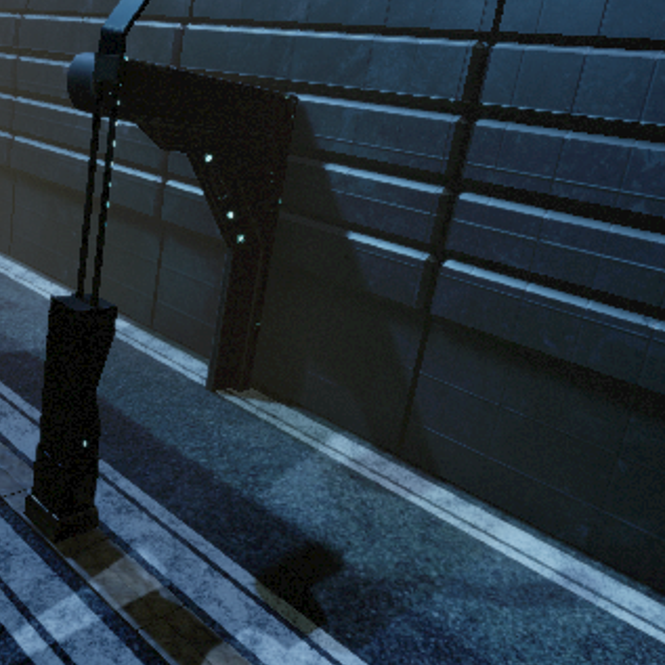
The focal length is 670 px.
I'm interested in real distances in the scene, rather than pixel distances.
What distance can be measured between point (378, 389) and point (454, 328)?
1.61 m

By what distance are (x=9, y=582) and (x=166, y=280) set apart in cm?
760

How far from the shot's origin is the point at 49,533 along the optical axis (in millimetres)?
6820

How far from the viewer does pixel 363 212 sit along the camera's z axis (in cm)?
979

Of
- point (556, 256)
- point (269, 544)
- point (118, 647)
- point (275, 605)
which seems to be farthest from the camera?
point (556, 256)

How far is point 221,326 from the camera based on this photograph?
10872 millimetres

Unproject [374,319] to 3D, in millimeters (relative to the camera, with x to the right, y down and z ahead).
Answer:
(600, -222, 10175)

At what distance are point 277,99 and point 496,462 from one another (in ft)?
19.9

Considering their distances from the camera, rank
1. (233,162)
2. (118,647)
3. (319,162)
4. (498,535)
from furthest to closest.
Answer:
1. (319,162)
2. (233,162)
3. (498,535)
4. (118,647)

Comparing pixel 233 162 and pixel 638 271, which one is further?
pixel 233 162

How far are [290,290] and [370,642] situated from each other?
234 inches

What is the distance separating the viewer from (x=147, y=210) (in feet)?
42.0

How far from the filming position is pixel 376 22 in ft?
31.2

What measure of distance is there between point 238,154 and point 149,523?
5.23 m

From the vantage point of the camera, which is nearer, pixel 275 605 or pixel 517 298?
pixel 275 605

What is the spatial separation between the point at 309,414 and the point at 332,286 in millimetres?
2182

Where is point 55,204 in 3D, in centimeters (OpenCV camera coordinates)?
(-653, -303, 1518)

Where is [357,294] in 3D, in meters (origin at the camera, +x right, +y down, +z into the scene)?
(0.35, -0.61, 10.31)

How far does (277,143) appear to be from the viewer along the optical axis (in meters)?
10.1

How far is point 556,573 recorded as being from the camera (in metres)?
8.26

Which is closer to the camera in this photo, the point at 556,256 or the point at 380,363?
the point at 556,256

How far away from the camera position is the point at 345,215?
10.00 meters

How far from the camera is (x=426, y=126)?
29.6 feet
